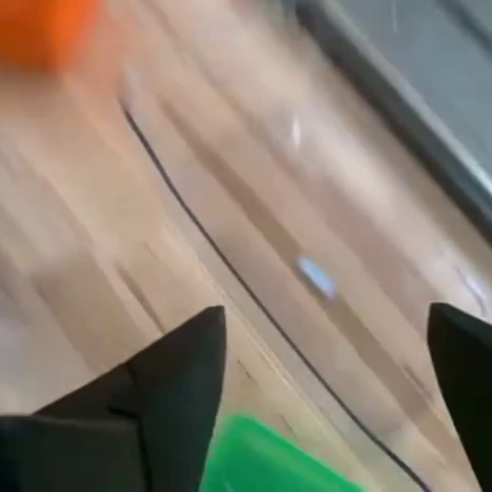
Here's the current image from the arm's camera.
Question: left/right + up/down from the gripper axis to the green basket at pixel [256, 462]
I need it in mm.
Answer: left: 27 millimetres, down: 123 millimetres

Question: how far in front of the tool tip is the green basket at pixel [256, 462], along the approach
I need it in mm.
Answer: roughly 74 millimetres

